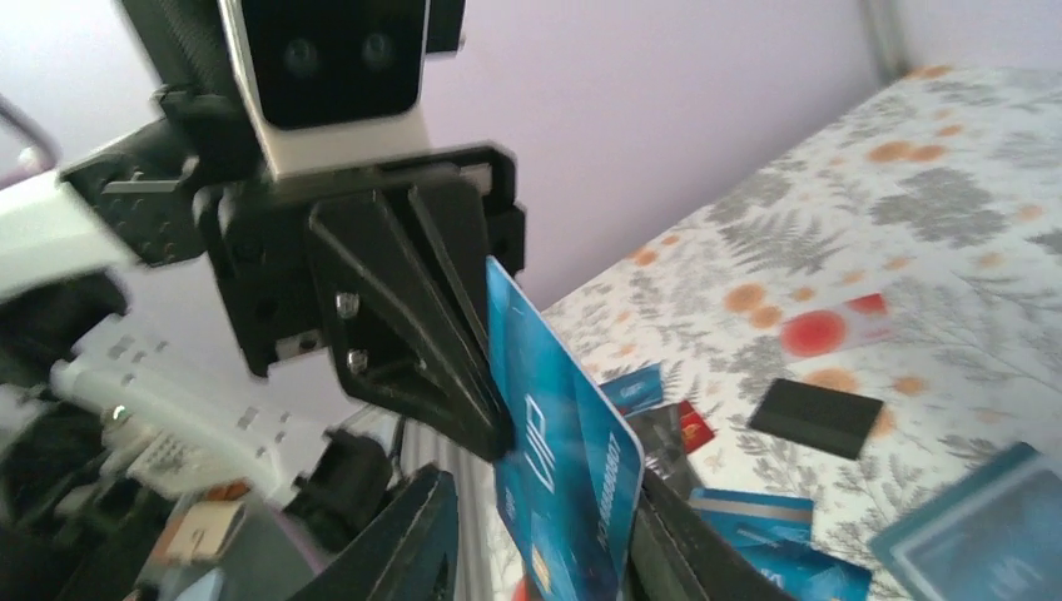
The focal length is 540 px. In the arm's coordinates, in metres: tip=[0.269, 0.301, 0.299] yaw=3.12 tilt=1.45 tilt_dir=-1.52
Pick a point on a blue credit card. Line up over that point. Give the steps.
Blue credit card: pixel (569, 472)
Going straight down, the gripper lands at: (567, 521)
Error right in the picture ~ 0.005 m
Error up in the picture ~ 0.004 m
Picture right, in the arm's axes = (cos(yaw), sin(yaw)) = (cos(3.12), sin(3.12)) = (-1.000, 0.022)
Picture up, in the arm's axes = (-sin(yaw), cos(yaw)) = (-0.022, -1.000)
Move = error right * picture right + error up * picture up = 0.005 * (-1.000, 0.022) + 0.004 * (-0.022, -1.000) = (-0.005, -0.004) m
Target = tip + move = (0.269, 0.301) + (-0.005, -0.004) = (0.264, 0.297) m
Distance to move = sqrt((-0.005)**2 + (-0.004)**2) = 0.006 m
Lined up already (within 0.02 m)? 0.006 < 0.02, so yes
